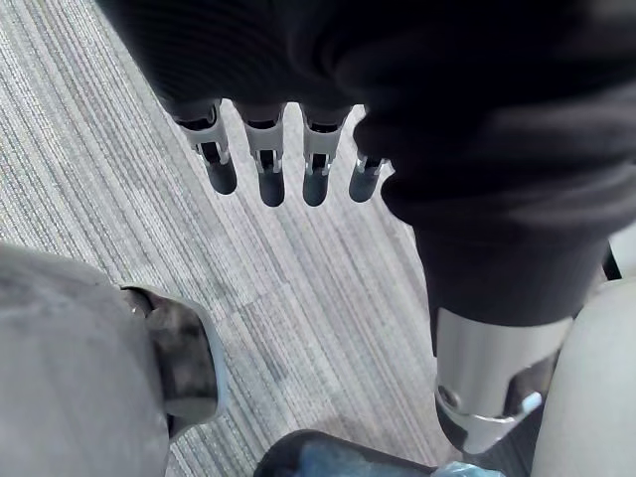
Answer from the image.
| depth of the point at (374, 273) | 54 centimeters |
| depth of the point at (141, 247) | 36 centimeters |
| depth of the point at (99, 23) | 38 centimeters |
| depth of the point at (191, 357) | 12 centimeters |
